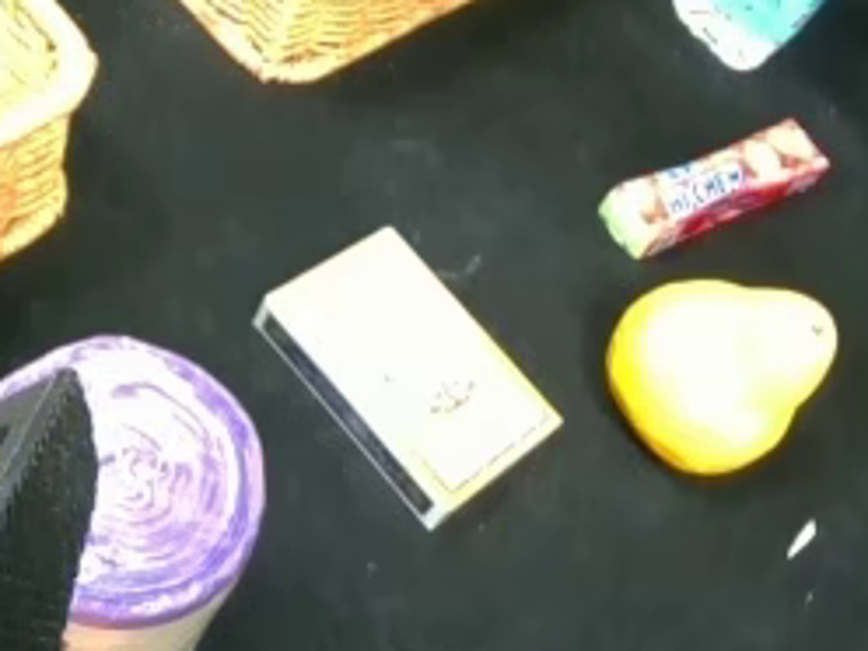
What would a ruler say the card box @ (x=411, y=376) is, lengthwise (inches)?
3.8 in, roughly.
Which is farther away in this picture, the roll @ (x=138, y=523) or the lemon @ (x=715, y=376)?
The more distant is the lemon.
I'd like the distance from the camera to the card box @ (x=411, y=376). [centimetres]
Roughly 38.6 cm from the viewpoint.
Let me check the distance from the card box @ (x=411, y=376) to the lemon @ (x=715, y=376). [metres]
~0.108 m
